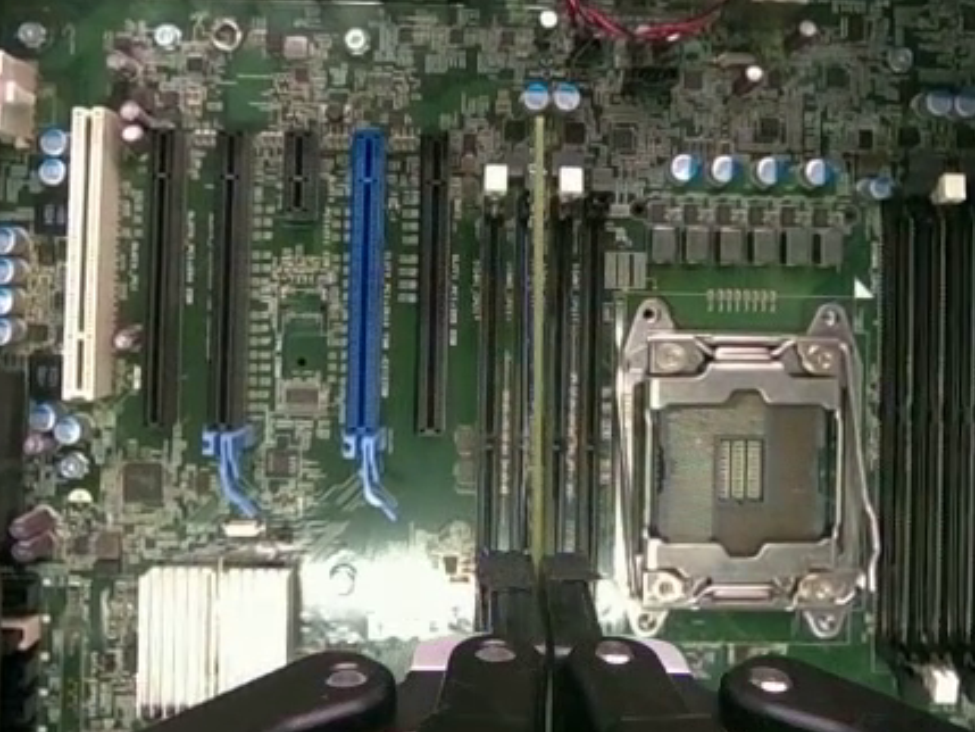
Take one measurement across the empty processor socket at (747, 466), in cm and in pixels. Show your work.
Physical span ≈ 8.3 cm
Edges: (747, 335), (747, 608)
Apparent span = 608 − 335 = 273 px
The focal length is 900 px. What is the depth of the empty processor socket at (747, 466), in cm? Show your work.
Distance = focal length × physical span ÷ apparent span = 900 × 8.3 ÷ 273 = 27.4 cm
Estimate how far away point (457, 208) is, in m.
0.276
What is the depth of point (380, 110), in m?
0.277
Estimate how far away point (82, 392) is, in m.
0.258
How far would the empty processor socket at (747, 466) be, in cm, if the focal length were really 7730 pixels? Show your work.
Distance = focal length × physical span ÷ apparent span = 7730 × 8.3 ÷ 273 = 235.0 cm
